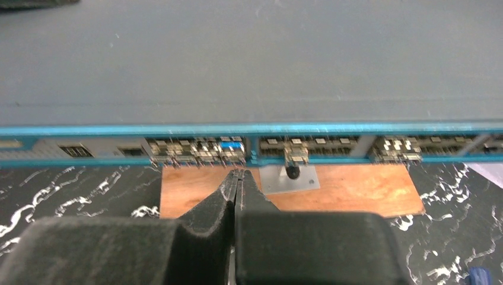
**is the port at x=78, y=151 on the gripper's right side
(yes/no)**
No.

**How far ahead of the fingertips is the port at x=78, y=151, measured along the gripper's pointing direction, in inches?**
0.7 inches.

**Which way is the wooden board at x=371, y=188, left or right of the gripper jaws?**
Right.

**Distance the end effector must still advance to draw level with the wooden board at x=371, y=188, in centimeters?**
14.2 centimeters.

